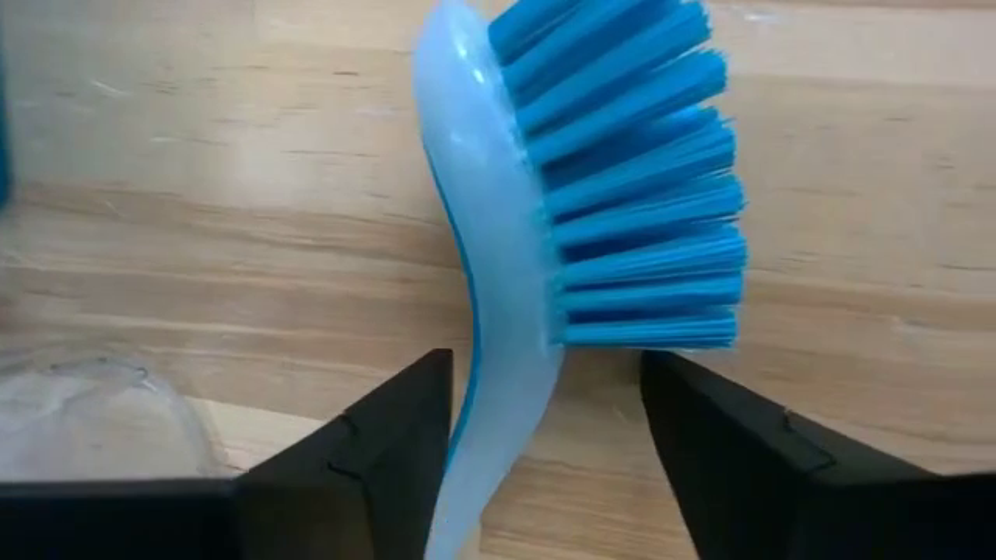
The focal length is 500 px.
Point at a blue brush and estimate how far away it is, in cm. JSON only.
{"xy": [579, 150], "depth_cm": 8.2}
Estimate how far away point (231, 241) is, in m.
0.11
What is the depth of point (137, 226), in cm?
11.8
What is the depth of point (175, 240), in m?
0.12
